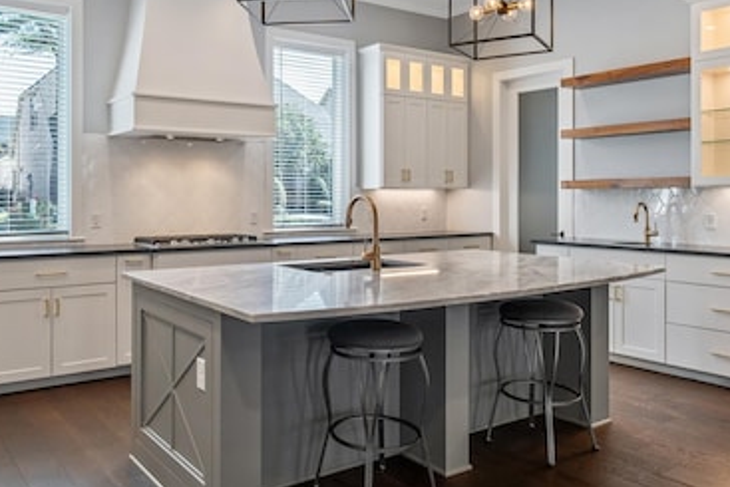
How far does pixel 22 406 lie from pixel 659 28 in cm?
536

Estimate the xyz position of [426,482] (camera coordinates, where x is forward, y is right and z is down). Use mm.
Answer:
(3125, 260, 1056)

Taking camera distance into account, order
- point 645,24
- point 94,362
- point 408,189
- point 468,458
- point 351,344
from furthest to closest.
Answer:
1. point 408,189
2. point 645,24
3. point 94,362
4. point 468,458
5. point 351,344

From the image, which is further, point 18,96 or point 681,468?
point 18,96

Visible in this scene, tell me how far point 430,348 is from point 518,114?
4.23m

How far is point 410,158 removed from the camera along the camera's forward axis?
6.51 meters

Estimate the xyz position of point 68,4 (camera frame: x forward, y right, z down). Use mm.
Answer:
(4601, -2189, -1764)

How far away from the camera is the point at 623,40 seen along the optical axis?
223 inches

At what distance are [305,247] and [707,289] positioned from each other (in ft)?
9.32

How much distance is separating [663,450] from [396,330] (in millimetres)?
1698

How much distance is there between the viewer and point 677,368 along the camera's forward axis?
5.07 meters

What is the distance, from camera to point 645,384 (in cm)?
488

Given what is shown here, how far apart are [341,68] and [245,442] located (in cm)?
453

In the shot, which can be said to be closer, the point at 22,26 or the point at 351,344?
the point at 351,344

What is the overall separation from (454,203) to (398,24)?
1.96 meters

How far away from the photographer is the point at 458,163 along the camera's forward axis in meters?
6.93

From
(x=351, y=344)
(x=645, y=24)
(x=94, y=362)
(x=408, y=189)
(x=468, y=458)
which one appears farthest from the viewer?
(x=408, y=189)

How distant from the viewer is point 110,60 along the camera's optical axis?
4836 millimetres

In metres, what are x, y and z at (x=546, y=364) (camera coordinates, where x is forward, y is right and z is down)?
(4.03, 1.02, 0.68)

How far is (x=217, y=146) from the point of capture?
5.42 metres

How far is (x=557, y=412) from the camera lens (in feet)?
13.6

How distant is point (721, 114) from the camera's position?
4.97 meters

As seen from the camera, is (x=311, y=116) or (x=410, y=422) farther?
(x=311, y=116)
